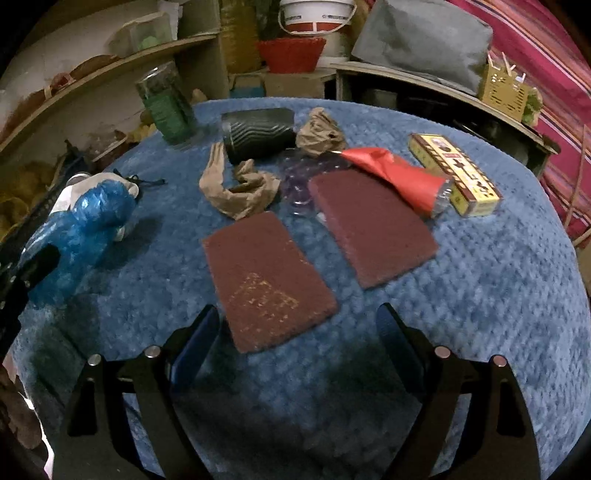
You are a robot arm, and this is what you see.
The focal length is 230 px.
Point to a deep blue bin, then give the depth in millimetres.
I don't see a deep blue bin.
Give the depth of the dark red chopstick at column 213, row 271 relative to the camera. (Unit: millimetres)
The camera can't see the dark red chopstick from here.
how far is it the point at column 328, row 343 to the point at column 163, row 87
(Unit: millimetres)
Around 306 millimeters
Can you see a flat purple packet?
No
